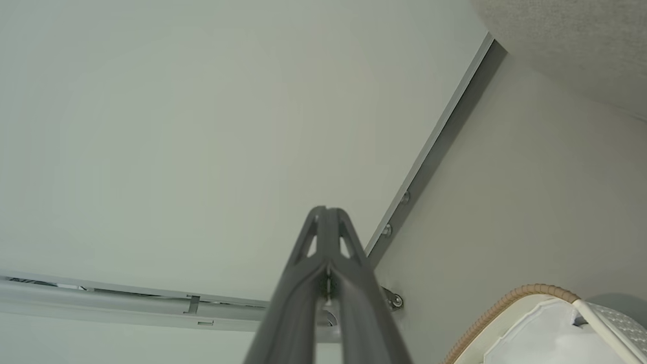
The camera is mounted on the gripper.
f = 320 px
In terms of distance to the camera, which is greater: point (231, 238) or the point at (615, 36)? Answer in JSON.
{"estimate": "point (231, 238)"}
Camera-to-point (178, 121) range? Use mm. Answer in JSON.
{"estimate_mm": 588}
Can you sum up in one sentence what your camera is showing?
My grey gripper is in front of a large plain white panel, with a grey surface beyond its edge and part of a tan-rimmed, white-lined container at the lower right.
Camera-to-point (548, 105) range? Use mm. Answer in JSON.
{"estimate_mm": 539}
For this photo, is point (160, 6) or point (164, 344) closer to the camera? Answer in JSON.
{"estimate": "point (160, 6)"}
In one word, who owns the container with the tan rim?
Unknown; I can't tell from the photo.
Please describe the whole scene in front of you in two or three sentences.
A large, smooth white panel fills most of the left side, with a grey edge running diagonally and a metal rail along its lower part. To the right is a plain light-grey surface, with a rounded, speckled grey shape in the upper corner and a container with a tan rim and white lining in the lower one. My grey gripper fingers reach up from the bottom of the view.
